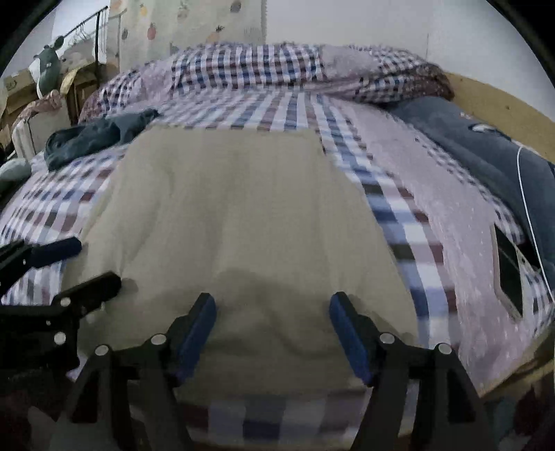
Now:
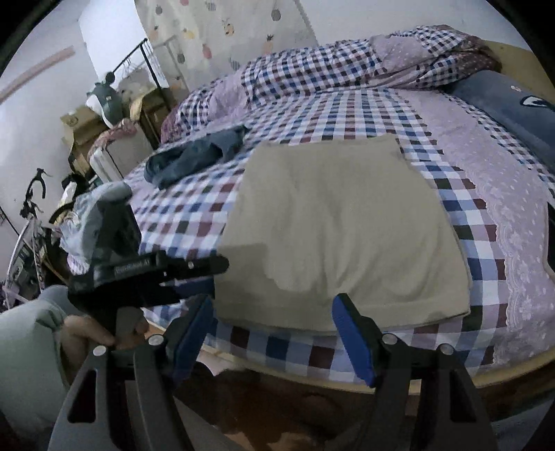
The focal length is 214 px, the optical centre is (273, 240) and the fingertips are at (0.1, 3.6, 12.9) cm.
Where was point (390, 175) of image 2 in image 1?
[305, 172]
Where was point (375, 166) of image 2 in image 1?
[286, 160]
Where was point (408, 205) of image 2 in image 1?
[325, 211]
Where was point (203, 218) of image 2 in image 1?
[69, 210]
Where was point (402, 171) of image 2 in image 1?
[322, 171]
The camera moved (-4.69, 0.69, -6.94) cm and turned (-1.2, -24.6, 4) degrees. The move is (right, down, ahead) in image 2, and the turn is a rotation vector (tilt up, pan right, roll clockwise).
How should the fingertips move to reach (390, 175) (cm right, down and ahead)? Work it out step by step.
In image 1: (305, 172)
Lens distortion: too large to triangulate
Depth by eye ≈ 24.5 cm
Right of the camera ≈ 15.5 cm
Down from the camera ≈ -8.7 cm
From the fingertips = (right, down, depth) - fingertips = (15.5, -8.7, 24.5) - (0.1, 3.6, 12.9) = (15.4, -12.3, 11.6) cm
Would the fingertips close on that exact spot? no
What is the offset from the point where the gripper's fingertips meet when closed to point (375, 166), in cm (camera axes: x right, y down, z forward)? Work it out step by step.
In image 1: (286, 160)
Lens distortion: too large to triangulate
Depth by eye ≈ 27.0 cm
Right of the camera ≈ 14.6 cm
Down from the camera ≈ -10.7 cm
From the fingertips = (right, down, depth) - fingertips = (14.6, -10.7, 27.0) - (0.1, 3.6, 12.9) = (14.5, -14.3, 14.1) cm
Would the fingertips close on that exact spot? no
